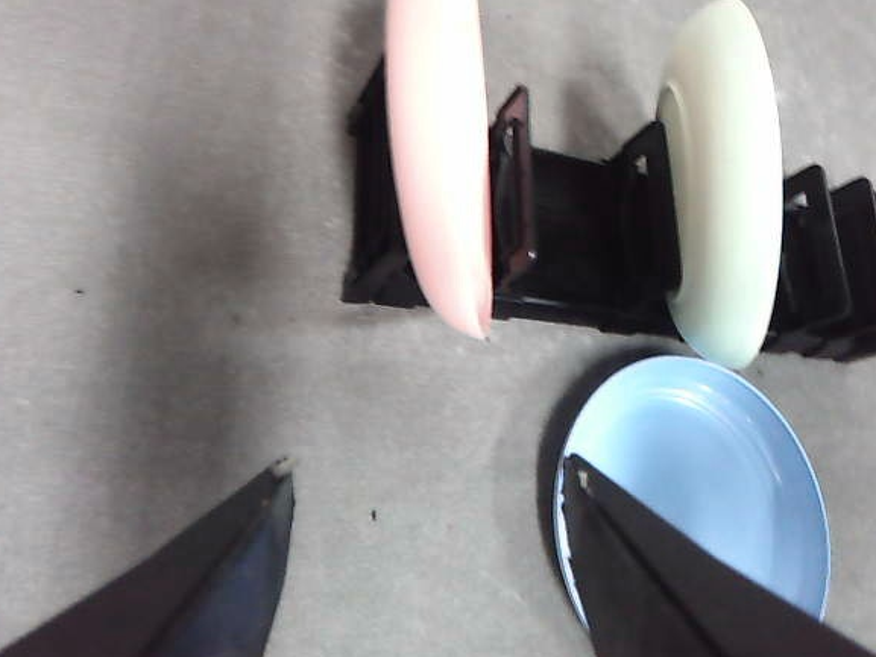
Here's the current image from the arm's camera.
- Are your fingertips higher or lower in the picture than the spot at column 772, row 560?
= higher
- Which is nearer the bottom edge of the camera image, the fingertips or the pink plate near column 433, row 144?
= the fingertips
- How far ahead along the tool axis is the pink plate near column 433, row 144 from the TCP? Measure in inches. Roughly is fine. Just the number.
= 6
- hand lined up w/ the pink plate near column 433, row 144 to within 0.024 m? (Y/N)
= N
